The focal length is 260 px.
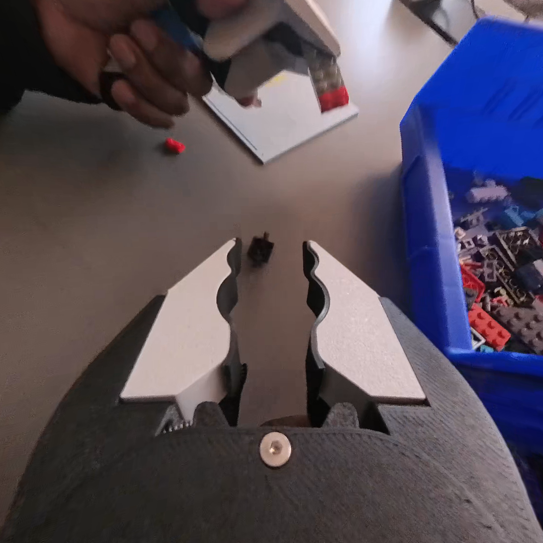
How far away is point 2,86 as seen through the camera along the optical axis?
0.196 meters

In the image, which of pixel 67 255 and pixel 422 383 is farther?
pixel 67 255

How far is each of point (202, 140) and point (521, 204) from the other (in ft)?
0.960

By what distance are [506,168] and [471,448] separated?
29.0 cm

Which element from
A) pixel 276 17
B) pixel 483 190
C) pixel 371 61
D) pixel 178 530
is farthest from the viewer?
pixel 371 61

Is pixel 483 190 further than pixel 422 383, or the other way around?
pixel 483 190

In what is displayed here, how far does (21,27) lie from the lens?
16.7 cm

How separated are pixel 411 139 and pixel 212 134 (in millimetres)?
169

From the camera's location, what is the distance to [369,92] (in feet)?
0.935

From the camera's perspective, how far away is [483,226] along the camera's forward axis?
22.1 cm

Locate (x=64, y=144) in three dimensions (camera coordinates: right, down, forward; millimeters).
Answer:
(-173, -107, 224)

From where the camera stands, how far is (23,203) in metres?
0.200

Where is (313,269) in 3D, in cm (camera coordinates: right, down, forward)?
(1.8, -0.1, 11.4)

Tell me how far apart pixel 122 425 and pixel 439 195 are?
19.5cm

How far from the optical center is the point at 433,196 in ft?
0.543

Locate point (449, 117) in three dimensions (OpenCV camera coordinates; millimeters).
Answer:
(146, -126, 213)

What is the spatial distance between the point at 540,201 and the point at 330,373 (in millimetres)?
287

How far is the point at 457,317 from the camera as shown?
135 millimetres

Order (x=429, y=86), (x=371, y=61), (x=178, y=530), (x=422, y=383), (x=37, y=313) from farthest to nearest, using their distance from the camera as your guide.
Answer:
(x=371, y=61) → (x=429, y=86) → (x=37, y=313) → (x=422, y=383) → (x=178, y=530)

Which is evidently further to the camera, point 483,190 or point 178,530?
point 483,190

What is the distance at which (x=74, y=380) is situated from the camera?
158 mm

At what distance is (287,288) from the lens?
190 millimetres

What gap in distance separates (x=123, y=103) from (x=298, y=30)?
12.3 cm
